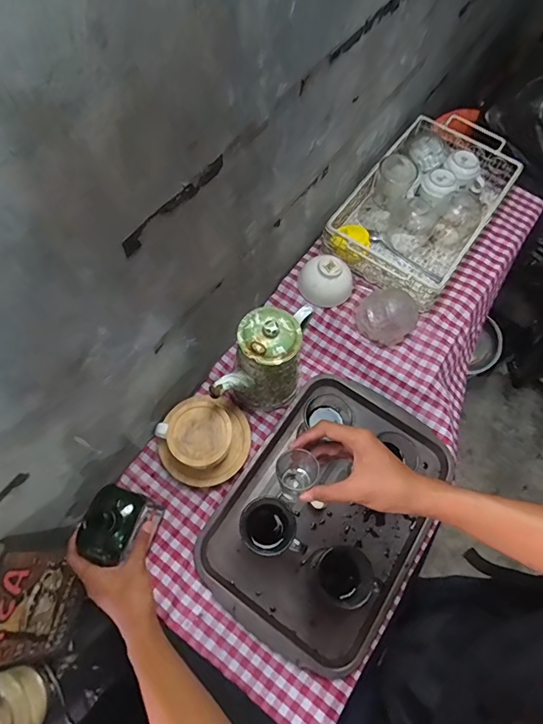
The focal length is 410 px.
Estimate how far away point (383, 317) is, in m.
0.758
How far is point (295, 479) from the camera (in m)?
0.453
